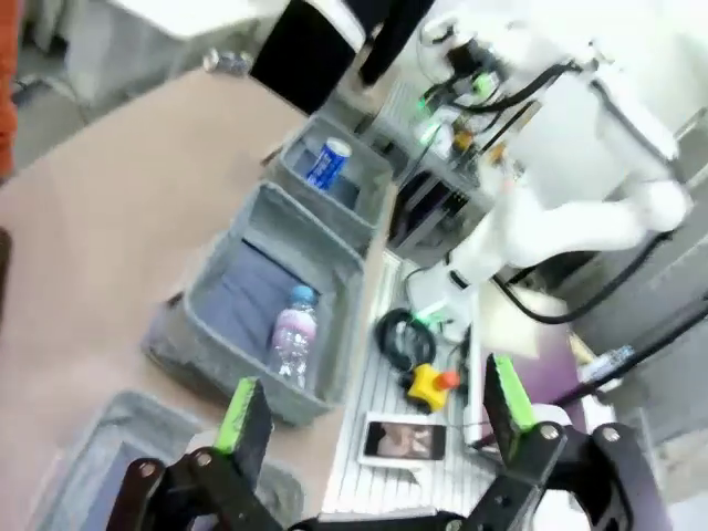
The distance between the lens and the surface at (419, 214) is 2.22 metres.
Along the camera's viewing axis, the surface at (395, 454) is 0.66 metres out.
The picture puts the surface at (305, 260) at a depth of 0.64 metres.
